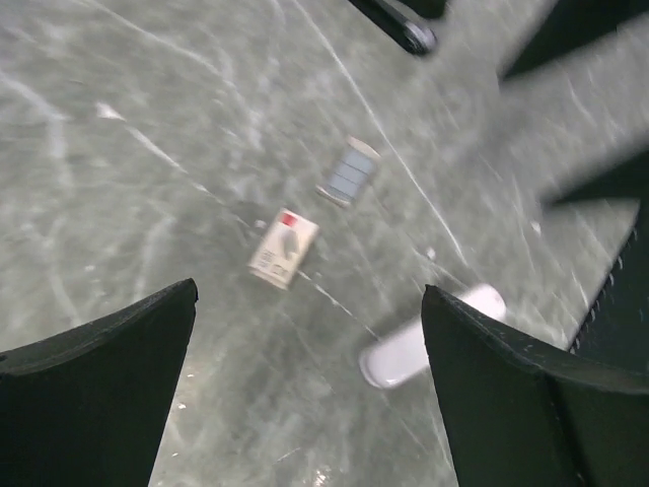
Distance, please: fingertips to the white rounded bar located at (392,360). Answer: Distance is 0.167 m.
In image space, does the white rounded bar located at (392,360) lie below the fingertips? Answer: Yes.
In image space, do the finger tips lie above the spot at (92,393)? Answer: Yes.
